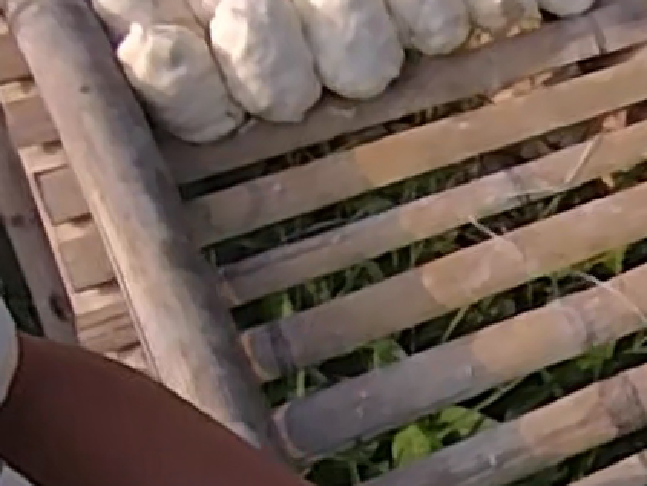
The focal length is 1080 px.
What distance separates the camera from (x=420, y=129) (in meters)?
0.835

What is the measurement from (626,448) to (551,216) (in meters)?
0.183

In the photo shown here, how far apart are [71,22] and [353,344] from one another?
0.294 m

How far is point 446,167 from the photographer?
32.29 inches

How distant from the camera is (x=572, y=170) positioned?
82.4cm

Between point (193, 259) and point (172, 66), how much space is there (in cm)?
14.8

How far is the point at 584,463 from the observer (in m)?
0.723

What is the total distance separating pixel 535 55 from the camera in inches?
34.26

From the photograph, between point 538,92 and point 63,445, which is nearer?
point 63,445

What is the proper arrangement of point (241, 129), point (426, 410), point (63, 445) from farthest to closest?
point (241, 129)
point (426, 410)
point (63, 445)

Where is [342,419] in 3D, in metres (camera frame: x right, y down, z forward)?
(0.013, 0.118, 0.726)

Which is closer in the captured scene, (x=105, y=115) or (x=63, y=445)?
(x=63, y=445)

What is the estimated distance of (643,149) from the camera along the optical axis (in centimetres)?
84.0

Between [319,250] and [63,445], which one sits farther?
[319,250]

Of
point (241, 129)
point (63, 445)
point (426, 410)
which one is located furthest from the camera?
point (241, 129)

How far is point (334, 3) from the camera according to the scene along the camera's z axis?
78.6 cm

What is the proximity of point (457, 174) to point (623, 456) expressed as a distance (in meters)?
0.245

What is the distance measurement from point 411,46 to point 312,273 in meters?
0.203

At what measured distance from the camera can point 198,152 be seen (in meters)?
0.810

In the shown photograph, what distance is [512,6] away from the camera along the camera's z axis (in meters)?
0.850

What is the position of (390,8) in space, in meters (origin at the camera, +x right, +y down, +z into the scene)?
(0.051, -0.179, 0.824)

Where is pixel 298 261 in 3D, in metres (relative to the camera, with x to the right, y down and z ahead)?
(-0.018, 0.013, 0.777)

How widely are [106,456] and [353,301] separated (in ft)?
1.179
